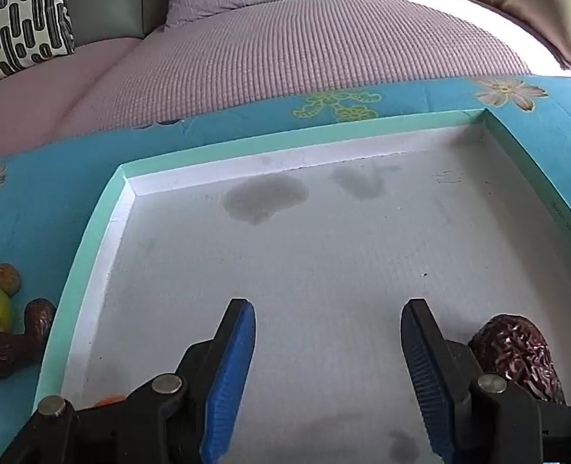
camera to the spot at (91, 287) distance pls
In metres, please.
0.232 meters.
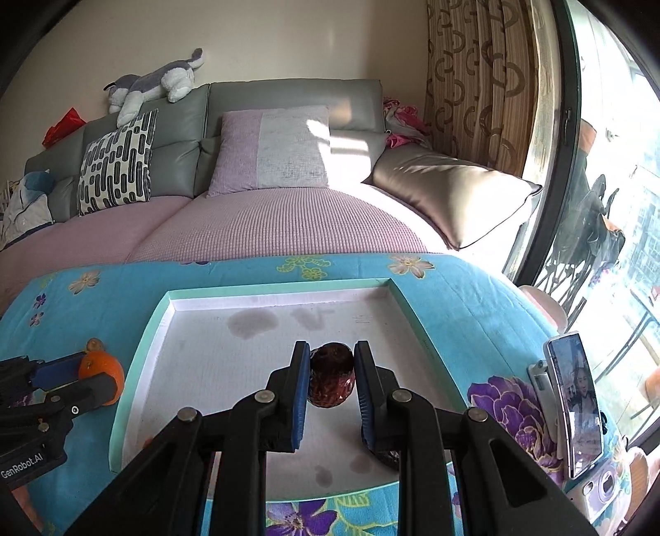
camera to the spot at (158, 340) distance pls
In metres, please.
0.234 meters.
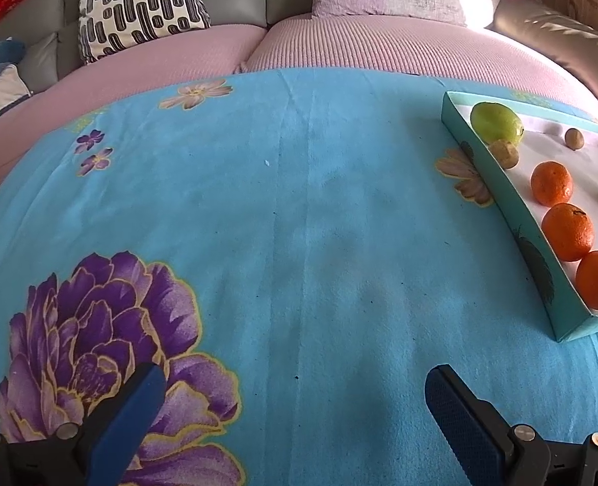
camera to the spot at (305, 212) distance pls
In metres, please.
0.191 meters.
